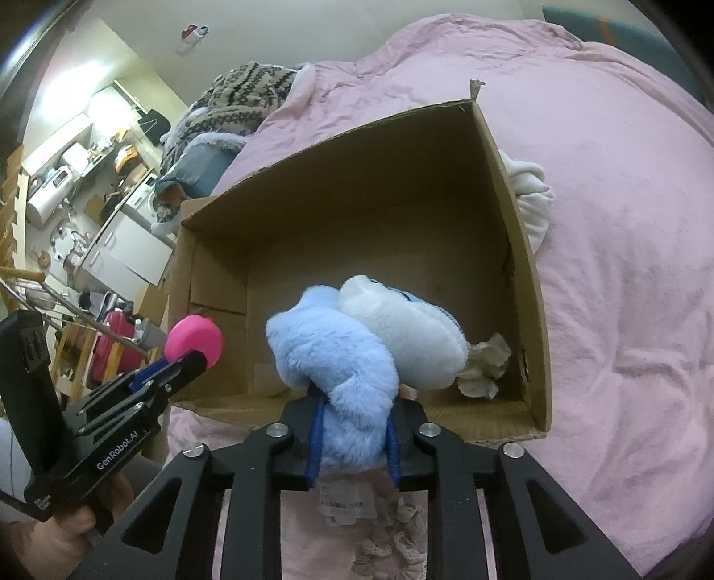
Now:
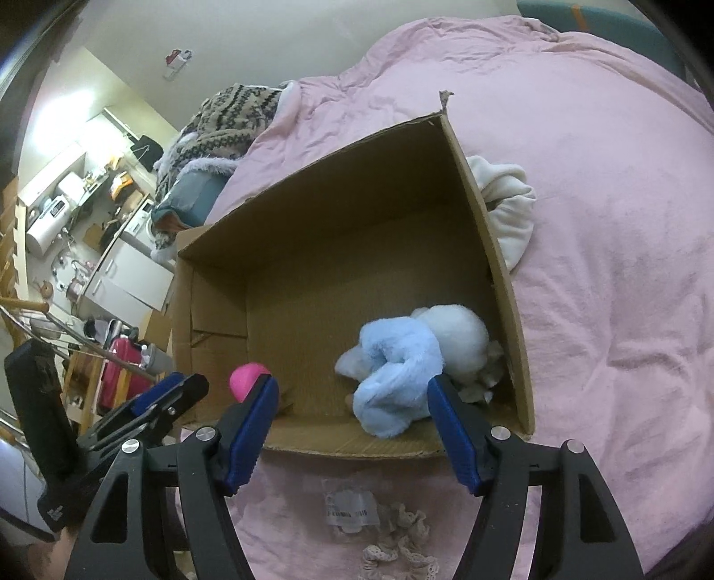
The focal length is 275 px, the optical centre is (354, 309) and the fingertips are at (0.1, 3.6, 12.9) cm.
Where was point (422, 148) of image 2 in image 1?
[447, 134]
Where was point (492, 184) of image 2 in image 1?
[512, 178]
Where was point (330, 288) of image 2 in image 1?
[337, 269]
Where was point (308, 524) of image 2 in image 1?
[299, 512]
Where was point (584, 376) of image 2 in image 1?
[590, 380]
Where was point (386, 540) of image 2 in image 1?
[381, 535]
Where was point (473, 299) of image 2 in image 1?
[486, 289]
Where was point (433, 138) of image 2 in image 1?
[461, 123]
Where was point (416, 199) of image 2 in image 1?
[435, 185]
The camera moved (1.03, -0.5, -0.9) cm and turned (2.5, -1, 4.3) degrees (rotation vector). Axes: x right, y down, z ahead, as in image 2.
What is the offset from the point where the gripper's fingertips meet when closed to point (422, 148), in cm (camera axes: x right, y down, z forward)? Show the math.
Match in image 1: (447, 134)
Lens distortion: too large to triangulate
Depth by eye ≈ 15.7 cm
Right of the camera ≈ 4.5 cm
Down from the camera ≈ -10.7 cm
Offset = (right, down, depth) − fingertips = (4.5, -10.7, 15.7) − (0.1, 3.6, 12.9) = (4.4, -14.3, 2.8) cm
Is that point where the fingertips would close? no
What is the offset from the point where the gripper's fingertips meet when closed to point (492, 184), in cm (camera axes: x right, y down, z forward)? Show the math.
Match in image 1: (512, 178)
Lens distortion: too large to triangulate
Depth by eye ≈ 21.4 cm
Right of the camera ≈ 12.8 cm
Down from the camera ≈ -11.6 cm
Offset = (right, down, depth) − fingertips = (12.8, -11.6, 21.4) − (0.1, 3.6, 12.9) = (12.7, -15.2, 8.5) cm
Is that point where the fingertips would close? no
